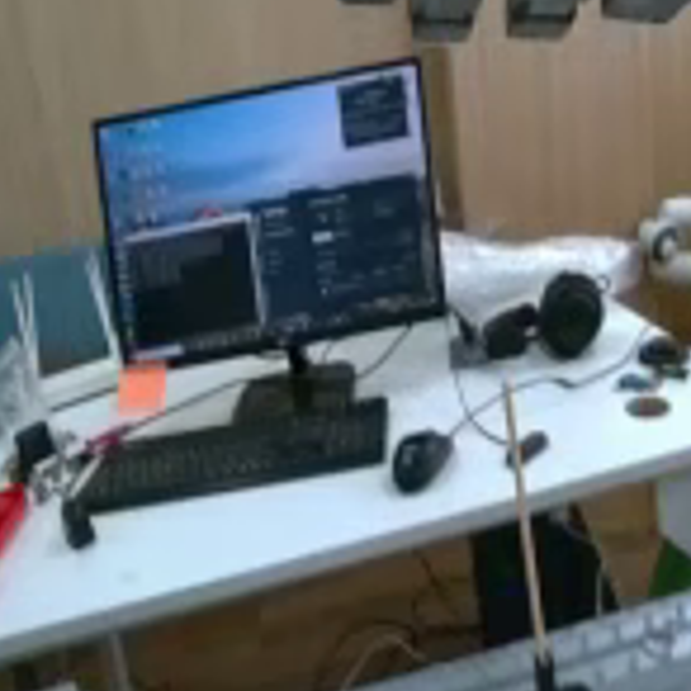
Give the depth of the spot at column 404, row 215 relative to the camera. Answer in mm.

1053 millimeters

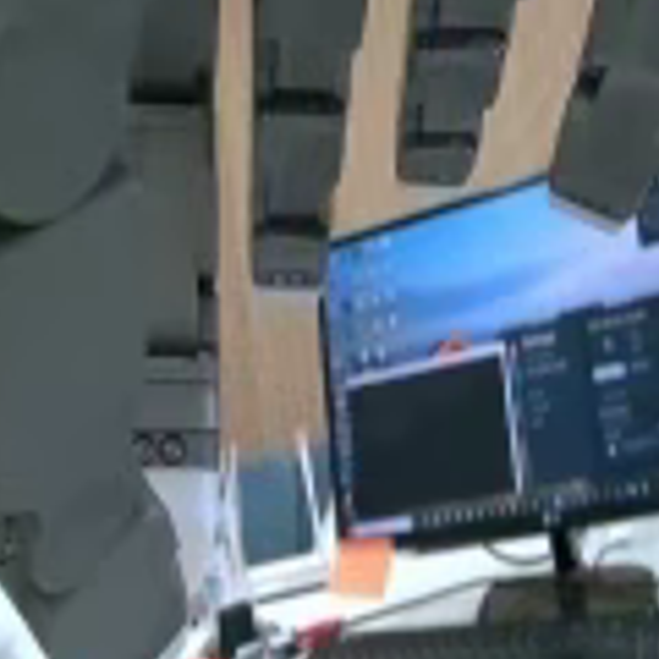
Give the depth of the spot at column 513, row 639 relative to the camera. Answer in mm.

799 millimeters

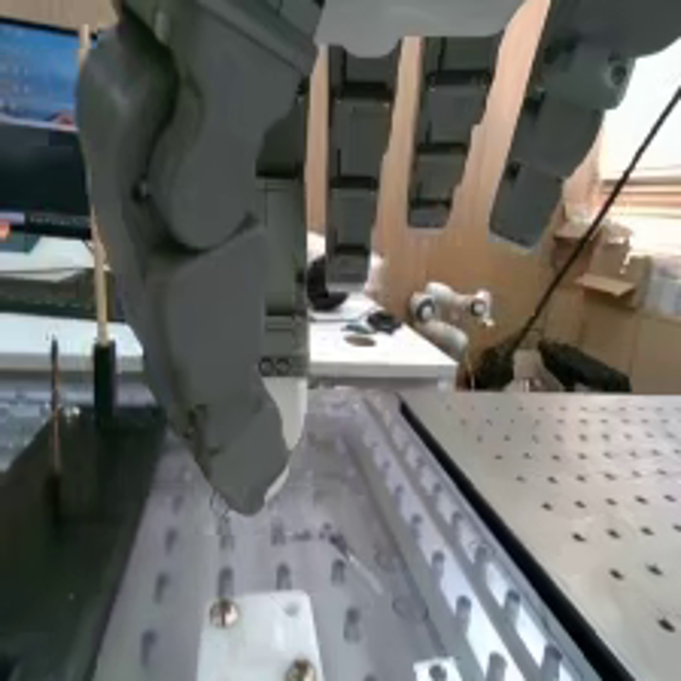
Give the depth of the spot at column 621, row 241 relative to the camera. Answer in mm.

2813 millimeters

